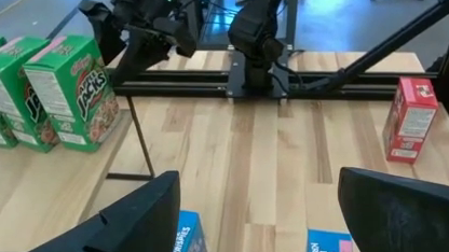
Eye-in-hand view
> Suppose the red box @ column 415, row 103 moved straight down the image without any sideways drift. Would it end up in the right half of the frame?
yes
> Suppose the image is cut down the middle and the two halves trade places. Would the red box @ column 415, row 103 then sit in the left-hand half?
yes
